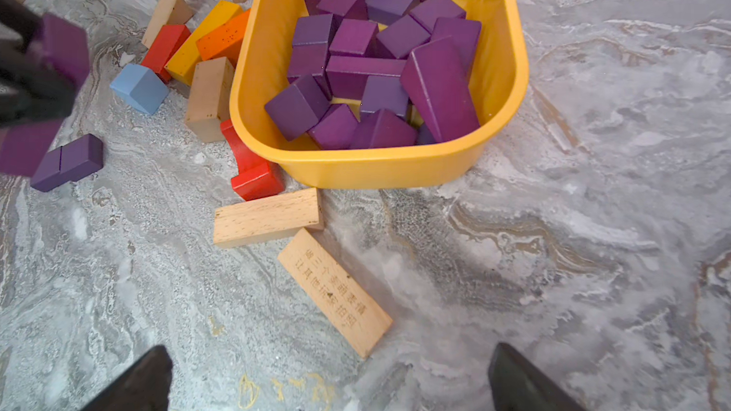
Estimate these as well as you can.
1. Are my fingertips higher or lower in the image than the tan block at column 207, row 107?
The fingertips are lower in the image.
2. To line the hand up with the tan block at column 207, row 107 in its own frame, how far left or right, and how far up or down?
The in-plane displacement from the gripper axis to the tan block at column 207, row 107 amounts to 9.3 cm to the left and 2.2 cm up.
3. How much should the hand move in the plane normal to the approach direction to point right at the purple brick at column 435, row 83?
The gripper should go 6.3 cm to the right and 5.0 cm up.
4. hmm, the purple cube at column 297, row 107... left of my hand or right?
From what I can see, left.
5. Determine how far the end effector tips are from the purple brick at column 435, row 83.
The purple brick at column 435, row 83 is 15.5 cm away.
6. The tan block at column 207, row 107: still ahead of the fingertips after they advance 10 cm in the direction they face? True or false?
True.
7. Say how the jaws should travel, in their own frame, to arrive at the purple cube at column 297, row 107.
In the gripper's own frame, the offset from the fingertips to the purple cube at column 297, row 107 is 2.0 cm to the left, 3.1 cm up and 15.2 cm forward.
